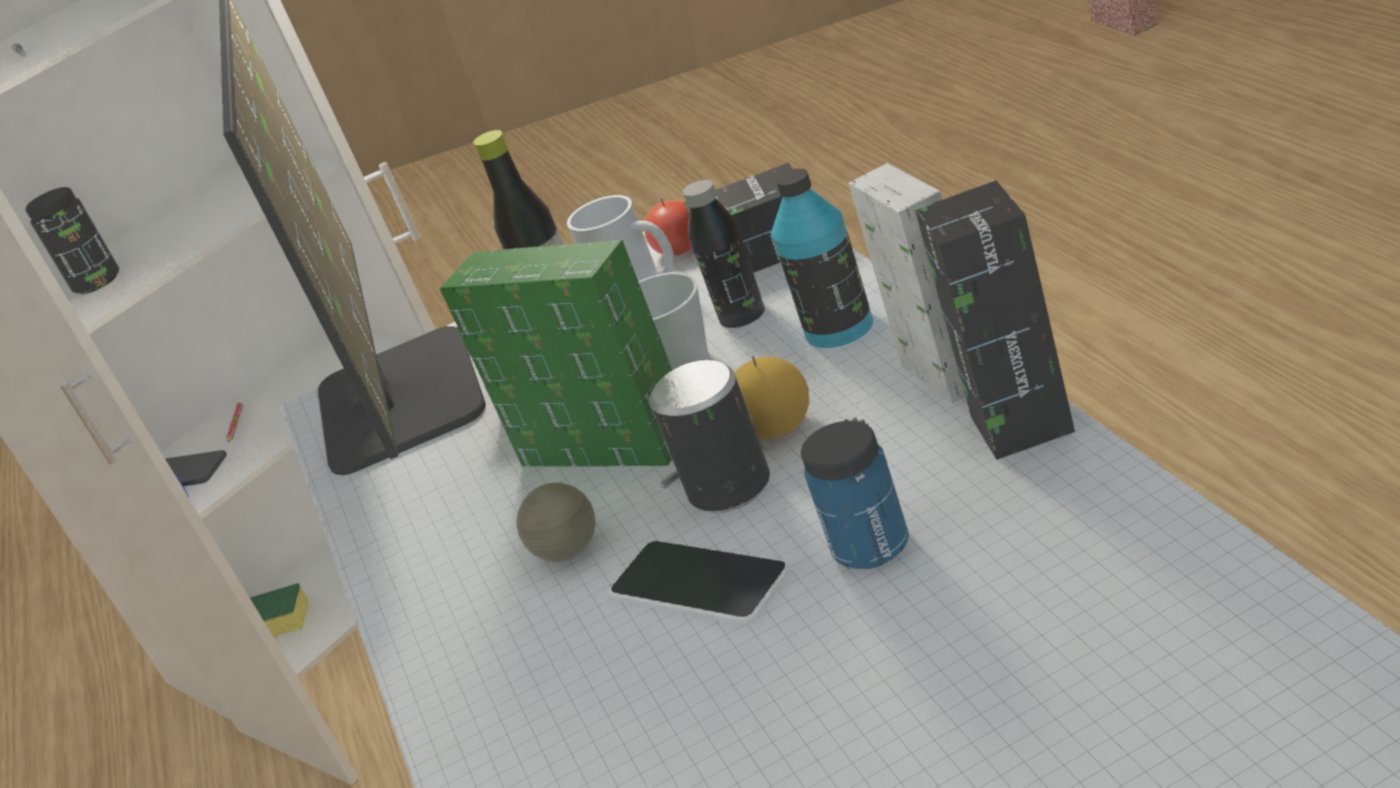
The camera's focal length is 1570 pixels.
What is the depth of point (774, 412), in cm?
134.5
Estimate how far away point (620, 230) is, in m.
1.626
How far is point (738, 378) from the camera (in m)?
1.361
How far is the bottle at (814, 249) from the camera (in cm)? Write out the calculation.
Actual span ≈ 17.4 cm
Endpoints: (789, 170), (845, 344)
Span in pixels = √((845 − 789)² + (344 − 170)²) = 183 px
Distance = focal length × actual span / span in pixels = 1570 × 17.4 / 183 = 149.3 cm
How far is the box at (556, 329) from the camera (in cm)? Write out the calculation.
Actual span ≈ 21.1 cm
Endpoints: (525, 248), (608, 465)
Span in pixels = √((608 − 525)² + (465 − 248)²) = 232 px
Distance = focal length × actual span / span in pixels = 1570 × 21.1 / 232 = 142.8 cm
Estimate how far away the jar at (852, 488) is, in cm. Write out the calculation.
Actual span ≈ 11.3 cm
Endpoints: (831, 424), (878, 566)
Span in pixels = √((878 − 831)² + (566 − 424)²) = 150 px
Distance = focal length × actual span / span in pixels = 1570 × 11.3 / 150 = 118.3 cm
